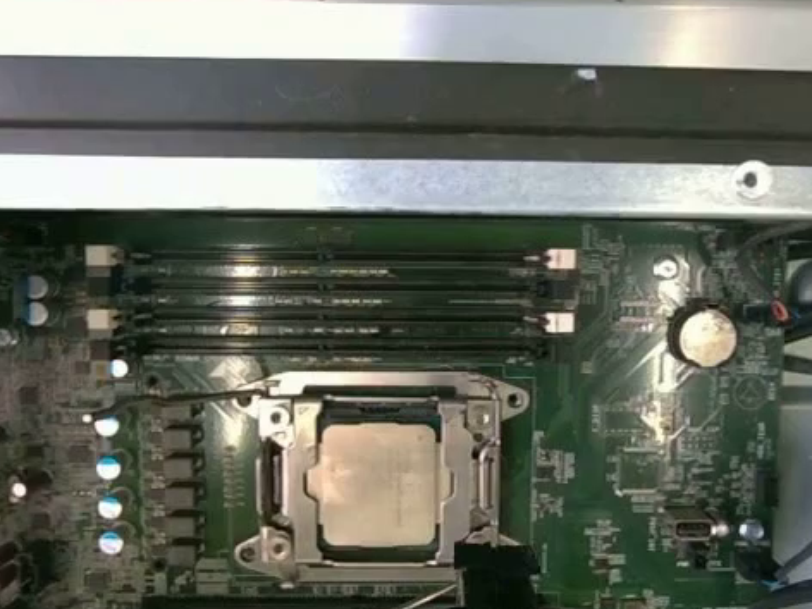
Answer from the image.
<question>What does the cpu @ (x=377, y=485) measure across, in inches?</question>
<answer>Roughly 1.8 inches.</answer>
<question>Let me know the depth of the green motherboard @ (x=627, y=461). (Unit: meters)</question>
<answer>Estimated at 0.246 meters.</answer>
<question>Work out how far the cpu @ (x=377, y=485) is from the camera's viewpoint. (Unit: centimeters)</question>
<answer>23.5 centimeters, roughly.</answer>
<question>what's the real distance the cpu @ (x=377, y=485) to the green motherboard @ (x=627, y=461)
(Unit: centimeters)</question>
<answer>9.0 centimeters or so.</answer>
